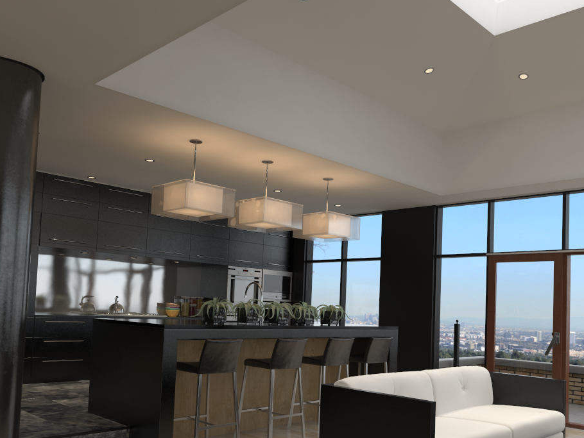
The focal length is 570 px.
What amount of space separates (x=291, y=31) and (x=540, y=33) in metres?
2.36

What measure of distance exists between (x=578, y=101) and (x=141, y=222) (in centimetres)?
545

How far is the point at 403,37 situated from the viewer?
548cm

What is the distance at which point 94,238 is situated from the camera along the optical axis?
7.18 meters

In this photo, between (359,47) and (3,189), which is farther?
(359,47)

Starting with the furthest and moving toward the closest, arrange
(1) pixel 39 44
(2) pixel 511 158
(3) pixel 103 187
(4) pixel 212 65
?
(3) pixel 103 187 > (2) pixel 511 158 > (4) pixel 212 65 > (1) pixel 39 44

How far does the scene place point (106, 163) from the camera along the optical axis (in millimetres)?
6275

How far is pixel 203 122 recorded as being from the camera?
4775 mm

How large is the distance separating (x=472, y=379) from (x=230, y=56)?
3.37 m

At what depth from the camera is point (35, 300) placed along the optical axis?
7240mm

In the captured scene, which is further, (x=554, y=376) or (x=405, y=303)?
(x=405, y=303)

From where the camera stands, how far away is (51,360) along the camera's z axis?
660cm

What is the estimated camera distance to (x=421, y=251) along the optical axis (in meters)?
7.96

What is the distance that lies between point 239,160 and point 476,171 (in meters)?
2.98

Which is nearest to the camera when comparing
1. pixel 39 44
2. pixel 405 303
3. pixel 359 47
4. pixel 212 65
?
pixel 39 44

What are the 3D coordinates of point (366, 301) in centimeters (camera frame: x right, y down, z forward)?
(115, 127, 862)

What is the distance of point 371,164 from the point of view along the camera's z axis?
629 cm

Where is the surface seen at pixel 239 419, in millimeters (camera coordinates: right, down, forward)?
(-486, 1857, 5104)

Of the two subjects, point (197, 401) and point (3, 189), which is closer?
point (3, 189)

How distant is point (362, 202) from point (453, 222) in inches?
49.9

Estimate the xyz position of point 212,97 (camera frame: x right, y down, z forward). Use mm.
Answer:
(-659, -996, 4783)

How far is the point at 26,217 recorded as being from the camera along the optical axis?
3.69 meters

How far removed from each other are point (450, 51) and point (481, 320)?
11.2 ft
